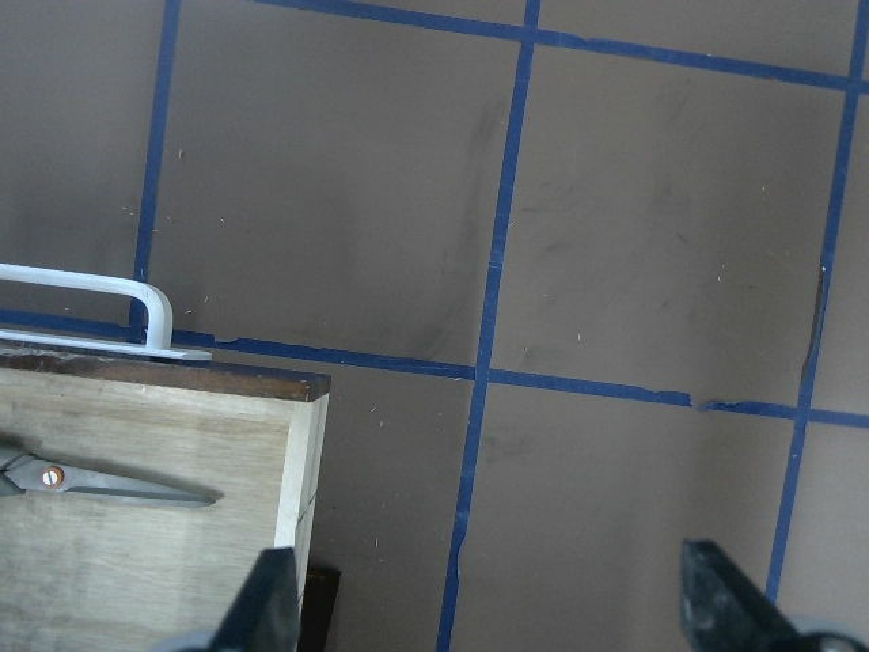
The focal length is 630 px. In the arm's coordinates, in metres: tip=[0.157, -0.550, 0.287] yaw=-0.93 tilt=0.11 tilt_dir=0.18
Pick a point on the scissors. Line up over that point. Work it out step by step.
Scissors: at (25, 472)
Spot straight below the gripper: (437, 408)
Error right in the picture ≈ -0.213 m
Error up in the picture ≈ -0.011 m
Picture right, in the arm's axes = (cos(yaw), sin(yaw)) = (cos(-0.93), sin(-0.93)) = (0.598, -0.802)
Picture up, in the arm's axes = (-sin(yaw), cos(yaw)) = (0.802, 0.598)
Move = error right * picture right + error up * picture up = -0.213 * (0.598, -0.802) + (-0.011) * (0.802, 0.598) = (-0.136, 0.164) m
Goal = tip + move = (0.157, -0.550) + (-0.136, 0.164) = (0.021, -0.386) m
Length of the move = sqrt((-0.136)^2 + 0.164^2) = 0.213 m
Lined up already (within 0.02 m)? 0.213 >= 0.02, so no
